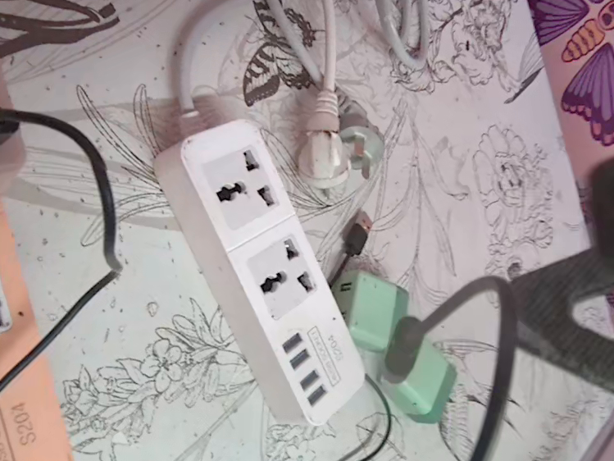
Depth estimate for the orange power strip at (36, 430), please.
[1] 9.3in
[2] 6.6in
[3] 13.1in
[1]
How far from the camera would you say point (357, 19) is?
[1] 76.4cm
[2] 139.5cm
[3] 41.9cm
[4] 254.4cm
[3]
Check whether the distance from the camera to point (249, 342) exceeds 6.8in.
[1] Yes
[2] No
[1]
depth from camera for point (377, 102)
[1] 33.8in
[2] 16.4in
[2]
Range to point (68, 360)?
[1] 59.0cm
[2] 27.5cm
[2]
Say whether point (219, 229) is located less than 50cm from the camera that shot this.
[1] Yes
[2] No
[1]
